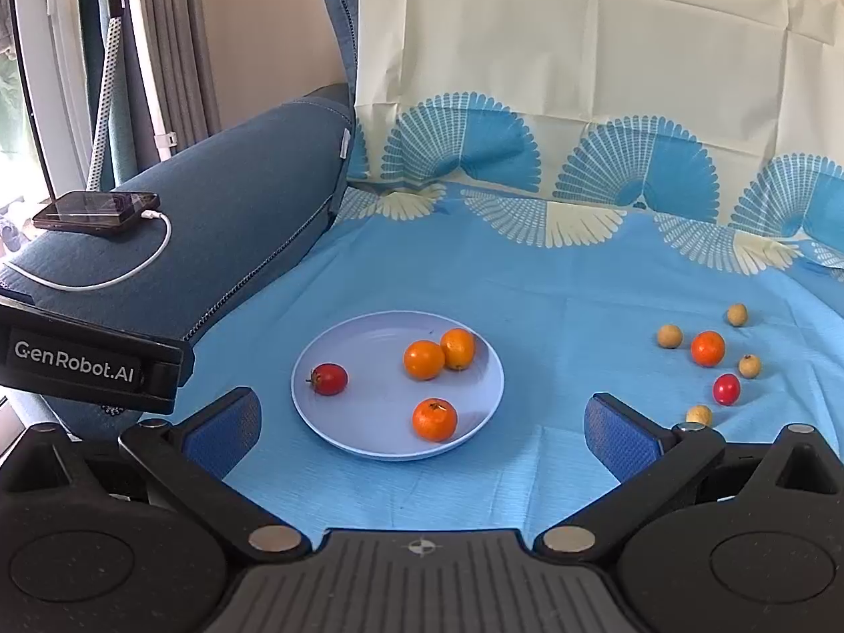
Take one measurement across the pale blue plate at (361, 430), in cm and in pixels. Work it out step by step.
Real size ≈ 18.9 cm
Edges: (291, 386), (504, 386)
Size in pixels = 504 − 291 = 213 px
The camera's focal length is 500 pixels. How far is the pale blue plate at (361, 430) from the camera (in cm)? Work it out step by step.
Distance from the camera = focal length × real size ÷ size in pixels = 500 × 18.9 ÷ 213 = 44.4 cm
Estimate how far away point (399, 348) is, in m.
0.493
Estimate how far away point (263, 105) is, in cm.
105.4
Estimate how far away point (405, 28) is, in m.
0.714
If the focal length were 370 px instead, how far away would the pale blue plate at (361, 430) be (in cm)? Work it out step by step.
Distance from the camera = focal length × real size ÷ size in pixels = 370 × 18.9 ÷ 213 = 32.8 cm
